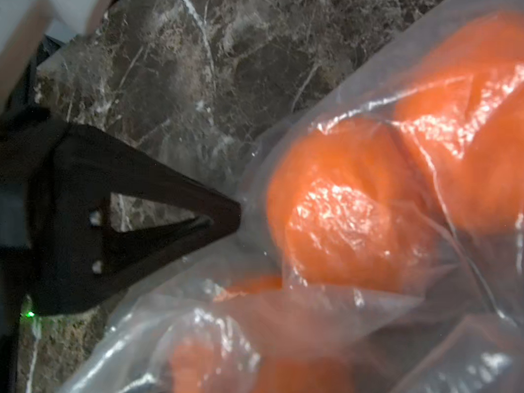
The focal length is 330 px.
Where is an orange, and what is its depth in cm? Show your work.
Location: (345, 202)
Edges: (266, 194), (426, 209)
Apparent size = √((426 - 266)² + (209 - 194)²) = 161 px
Real size ≈ 6.6 cm
Depth = focal length × real size / apparent size = 330 × 6.6 / 161 = 13.5 cm
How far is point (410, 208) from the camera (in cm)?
12.7
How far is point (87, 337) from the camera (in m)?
0.226
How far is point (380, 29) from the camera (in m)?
0.207
